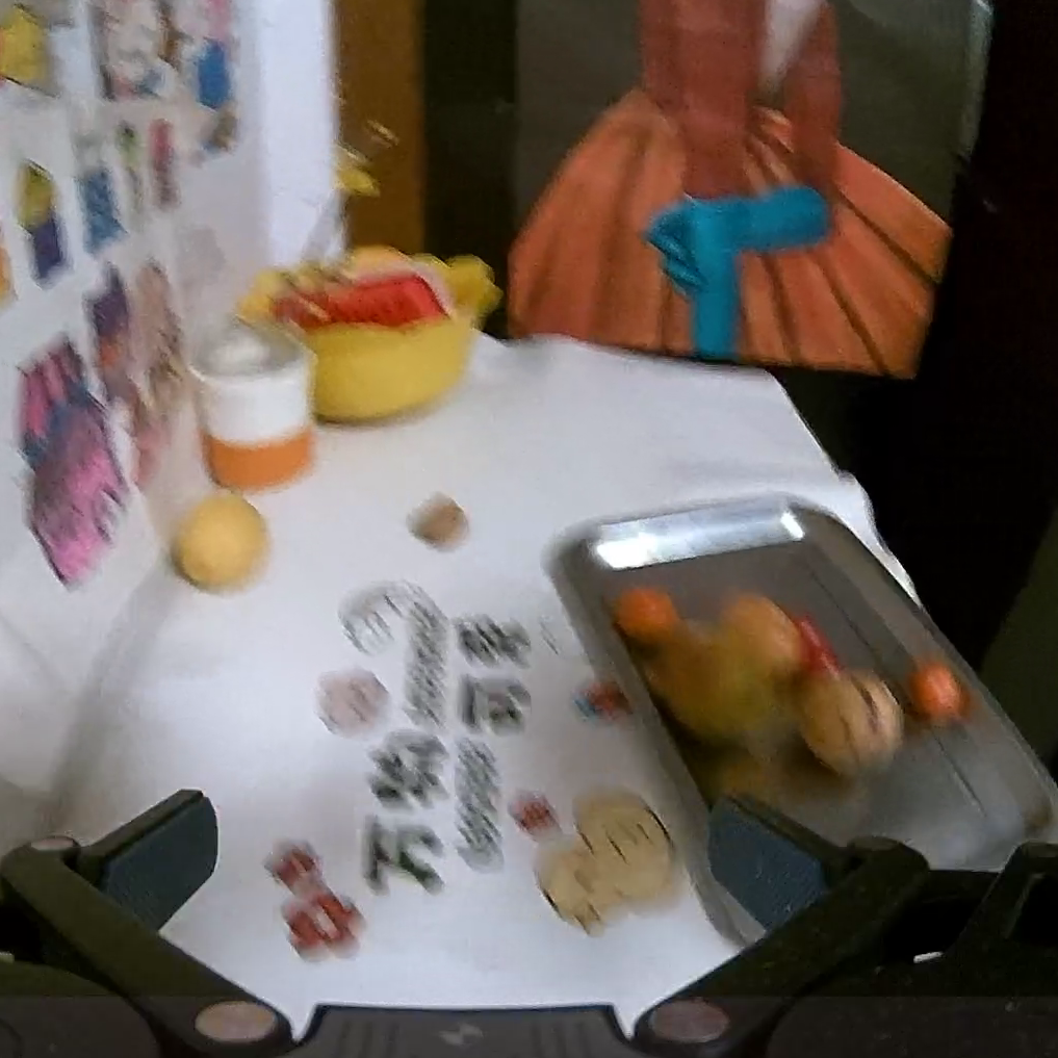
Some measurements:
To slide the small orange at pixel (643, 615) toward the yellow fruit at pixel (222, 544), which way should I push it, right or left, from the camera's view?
left
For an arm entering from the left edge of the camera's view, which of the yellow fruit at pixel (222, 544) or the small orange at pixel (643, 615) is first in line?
the yellow fruit
